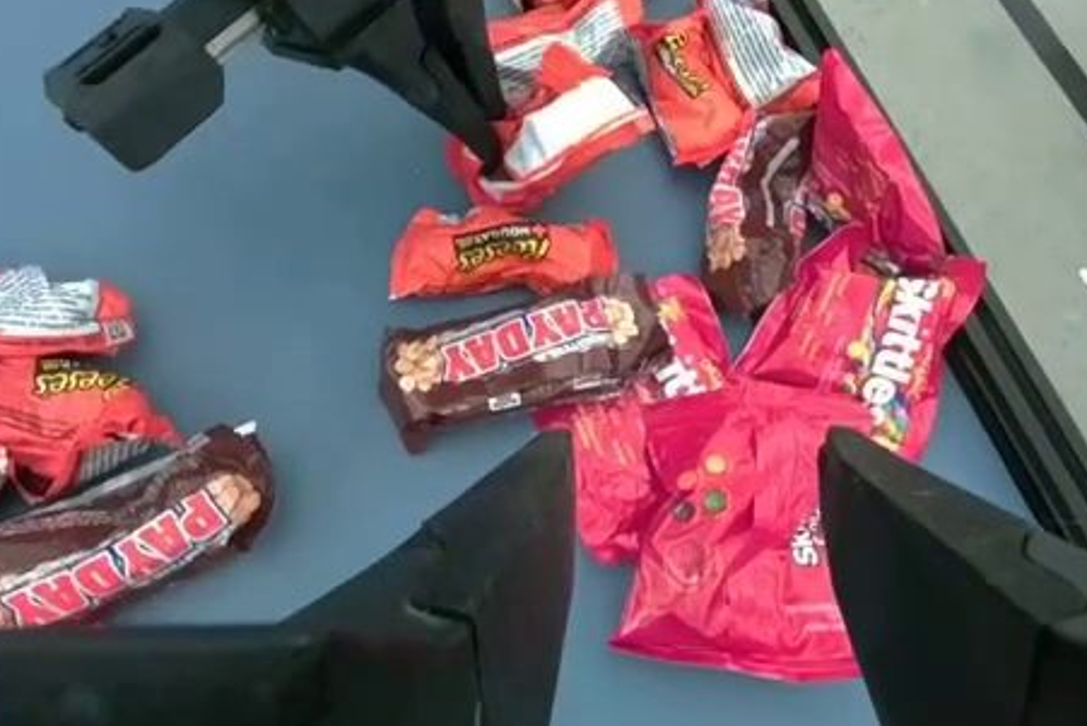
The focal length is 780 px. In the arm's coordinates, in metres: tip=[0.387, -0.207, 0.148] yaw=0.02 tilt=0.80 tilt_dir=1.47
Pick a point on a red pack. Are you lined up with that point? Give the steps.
Red pack: at (729, 611)
Spot straight below the gripper: (601, 587)
Error right in the picture: about 0.036 m
Error up in the picture: about -0.009 m
Picture right, in the arm's axes = (cos(yaw), sin(yaw)) = (cos(0.02), sin(0.02)) = (1.000, 0.020)
Picture up, in the arm's axes = (-sin(yaw), cos(yaw)) = (-0.020, 1.000)
Move = error right * picture right + error up * picture up = 0.036 * (1.000, 0.020) + (-0.009) * (-0.020, 1.000) = (0.036, -0.008) m
New position = tip + move = (0.387, -0.207) + (0.036, -0.008) = (0.423, -0.215) m
Distance to move = sqrt(0.036^2 + (-0.008)^2) = 0.037 m
Lined up (within 0.02 m)? 0.037 >= 0.02, so no
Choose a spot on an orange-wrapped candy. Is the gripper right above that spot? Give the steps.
Orange-wrapped candy: at (483, 252)
Spot straight below the gripper: (601, 587)
Error right in the picture: about -0.043 m
Error up in the picture: about 0.103 m
Picture right, in the arm's axes = (cos(yaw), sin(yaw)) = (cos(0.02), sin(0.02)) = (1.000, 0.020)
Picture up, in the arm's axes = (-sin(yaw), cos(yaw)) = (-0.020, 1.000)
Move = error right * picture right + error up * picture up = -0.043 * (1.000, 0.020) + 0.103 * (-0.020, 1.000) = (-0.045, 0.102) m
New position = tip + move = (0.387, -0.207) + (-0.045, 0.102) = (0.342, -0.105) m
Distance to move = sqrt((-0.045)^2 + 0.102^2) = 0.111 m
Lined up (within 0.02 m)? 0.111 >= 0.02, so no
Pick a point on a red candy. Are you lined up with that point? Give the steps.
Red candy: at (54, 408)
Spot straight below the gripper: (601, 587)
Error right in the picture: about -0.161 m
Error up in the picture: about 0.043 m
Picture right, in the arm's axes = (cos(yaw), sin(yaw)) = (cos(0.02), sin(0.02)) = (1.000, 0.020)
Picture up, in the arm's axes = (-sin(yaw), cos(yaw)) = (-0.020, 1.000)
Move = error right * picture right + error up * picture up = -0.161 * (1.000, 0.020) + 0.043 * (-0.020, 1.000) = (-0.162, 0.040) m
New position = tip + move = (0.387, -0.207) + (-0.162, 0.040) = (0.225, -0.167) m
Distance to move = sqrt((-0.162)^2 + 0.040^2) = 0.167 m
Lined up (within 0.02 m)? 0.167 >= 0.02, so no
